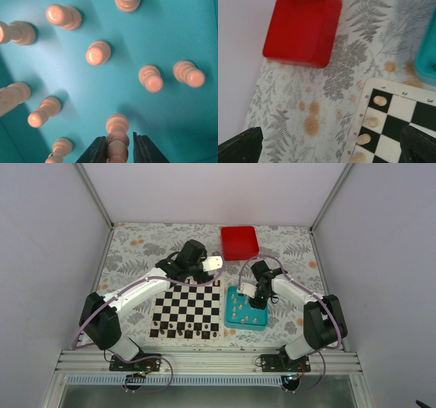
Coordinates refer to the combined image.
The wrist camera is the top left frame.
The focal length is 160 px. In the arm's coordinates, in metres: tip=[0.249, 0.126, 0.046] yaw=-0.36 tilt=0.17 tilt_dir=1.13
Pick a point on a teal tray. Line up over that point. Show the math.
Teal tray: pixel (192, 109)
Spot straight below the gripper: (123, 145)
Offset right in the picture ≈ 0.055 m
Offset up in the picture ≈ 0.006 m
Picture right, in the arm's axes = (cos(yaw), sin(yaw)) = (cos(-0.36), sin(-0.36)) = (0.936, -0.352)
Picture up, in the arm's axes = (-sin(yaw), cos(yaw)) = (0.352, 0.936)
Move = offset right * picture right + offset up * picture up = 0.055 * (0.936, -0.352) + 0.006 * (0.352, 0.936) = (0.054, -0.014) m
New position = tip + move = (0.249, 0.126) + (0.054, -0.014) = (0.303, 0.112) m
Distance to move = sqrt(0.054^2 + (-0.014)^2) = 0.056 m
Lined up already (within 0.02 m)? 0.056 >= 0.02, so no
